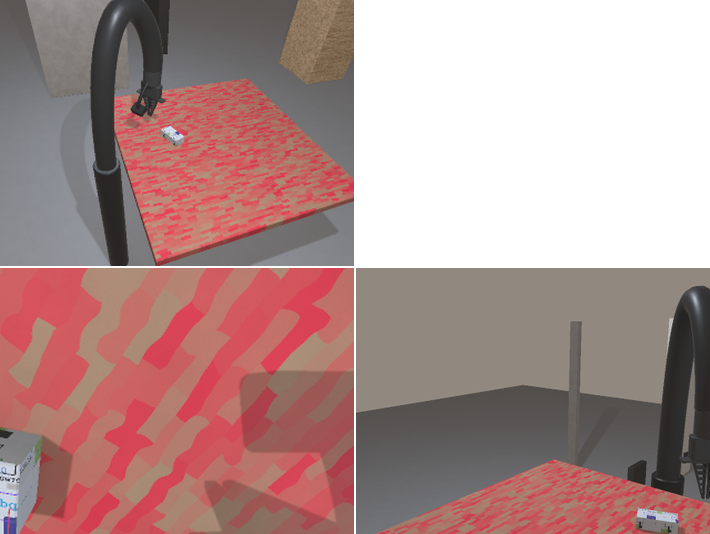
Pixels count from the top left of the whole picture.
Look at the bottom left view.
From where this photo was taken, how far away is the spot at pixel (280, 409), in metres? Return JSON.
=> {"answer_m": 0.142}
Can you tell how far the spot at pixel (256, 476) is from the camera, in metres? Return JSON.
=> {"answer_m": 0.154}
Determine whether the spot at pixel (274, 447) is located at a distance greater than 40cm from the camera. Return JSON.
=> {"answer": false}
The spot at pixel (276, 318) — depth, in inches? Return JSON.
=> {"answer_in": 5.0}
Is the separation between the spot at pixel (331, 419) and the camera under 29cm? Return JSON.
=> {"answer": true}
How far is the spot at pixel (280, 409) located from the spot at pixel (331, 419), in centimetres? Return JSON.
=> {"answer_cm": 2.8}
